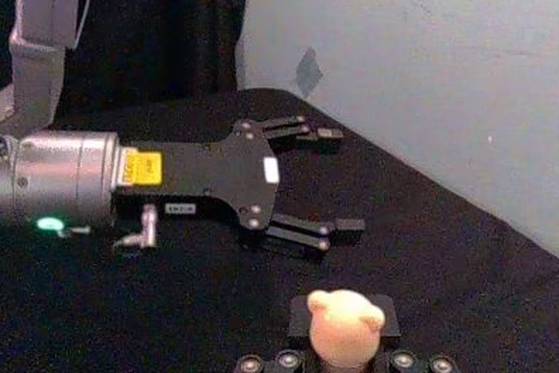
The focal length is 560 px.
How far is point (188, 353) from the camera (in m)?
0.38
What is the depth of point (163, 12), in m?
0.94
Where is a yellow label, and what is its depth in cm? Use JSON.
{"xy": [141, 170], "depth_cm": 33.3}
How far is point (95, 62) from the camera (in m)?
0.91
